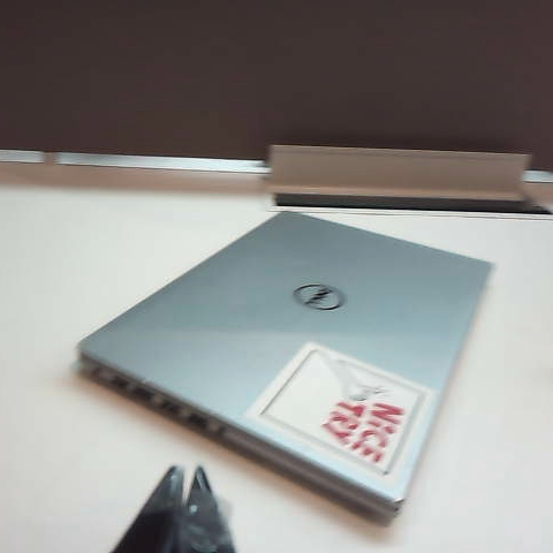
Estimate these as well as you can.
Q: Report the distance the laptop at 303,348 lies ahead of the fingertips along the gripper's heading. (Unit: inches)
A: Roughly 9.3 in
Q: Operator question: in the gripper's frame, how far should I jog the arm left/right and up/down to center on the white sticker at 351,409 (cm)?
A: Right by 7.7 cm; down by 14.6 cm
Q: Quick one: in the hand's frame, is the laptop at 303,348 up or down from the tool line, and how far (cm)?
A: Down by 14.5 cm
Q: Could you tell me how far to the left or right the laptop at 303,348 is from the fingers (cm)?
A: Right by 5.4 cm
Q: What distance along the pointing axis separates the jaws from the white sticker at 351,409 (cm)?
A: Roughly 17.6 cm
